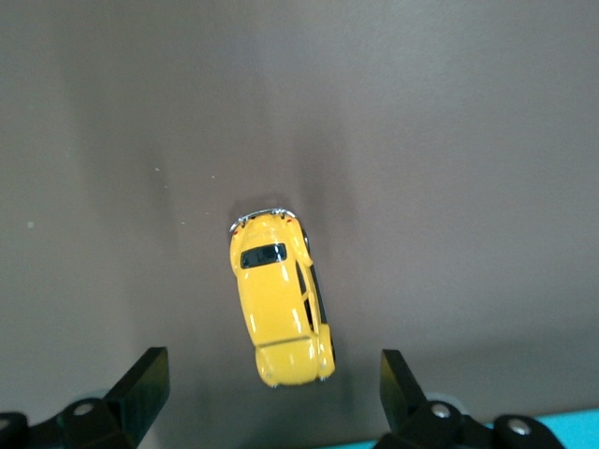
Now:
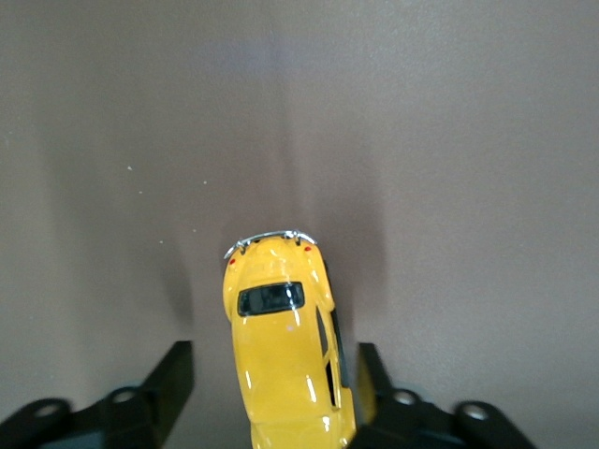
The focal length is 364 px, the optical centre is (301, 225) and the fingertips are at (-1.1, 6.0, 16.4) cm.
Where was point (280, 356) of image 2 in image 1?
[272, 295]
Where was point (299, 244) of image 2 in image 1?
[283, 218]
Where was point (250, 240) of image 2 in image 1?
[248, 217]
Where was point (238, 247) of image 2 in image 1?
[239, 222]
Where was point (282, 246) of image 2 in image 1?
[271, 220]
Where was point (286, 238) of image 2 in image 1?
[274, 214]
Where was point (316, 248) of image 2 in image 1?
[296, 220]
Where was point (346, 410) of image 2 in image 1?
[324, 339]
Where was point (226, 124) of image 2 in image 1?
[225, 133]
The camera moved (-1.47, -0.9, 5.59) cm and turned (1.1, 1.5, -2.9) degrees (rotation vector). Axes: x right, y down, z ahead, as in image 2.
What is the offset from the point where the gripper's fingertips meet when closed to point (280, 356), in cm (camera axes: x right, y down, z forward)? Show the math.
Same point in image 1: (272, 295)
Lens distortion: small
With the camera's turn undone = (272, 295) rotated by (-1.1, -1.5, 2.9) degrees = (259, 301)
Parallax in y = 301 − 356 = -55 px
Pixels from centre = 301 − 225 = 76 px
Depth = (focal length × move down − pixels from centre × move ahead) / parallax = (364 × (-0.9) − 76 × 5.59) / (-55) = (-327.6 − 424.84) / (-55) = -752.44 / (-55) = 13.7 cm
Right of the camera = (x − centre x) × depth / focal length = (280 − 301) × 13.7 / 364 = -0.8 cm
Down from the camera = (y − centre y) × depth / focal length = (356 − 225) × 13.7 / 364 = 4.9 cm
Offset = (right, down, depth) − fingertips = (-0.8, 4.9, 13.7) − (-1.1, 6.0, 16.4) = (0.3, -1.1, -2.7) cm
Between the fingers? maybe
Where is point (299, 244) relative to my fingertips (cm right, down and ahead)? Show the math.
Same point in image 1: (283, 218)
Lens distortion: small
With the camera's turn undone = (283, 218) rotated by (-1.1, -1.5, 2.9) degrees = (274, 224)
Parallax in x = 274 − 299 = -25 px
Pixels from centre = 274 − 301 = -27 px
Depth = (focal length × move right − pixels from centre × move ahead) / parallax = (364 × (-1.47) − (-27) × 5.59) / (-25) = (-535.08 − (-150.93)) / (-25) = -384.15 / (-25) = 15.4 cm
Right of the camera = (x − centre x) × depth / focal length = (299 − 301) × 15.4 / 364 = -0.1 cm
Down from the camera = (y − centre y) × depth / focal length = (244 − 225) × 15.4 / 364 = 0.8 cm
Offset = (right, down, depth) − fingertips = (-0.1, 0.8, 15.4) − (-1.1, 6.0, 16.4) = (1.0, -5.2, -1.0) cm
Between the fingers? no
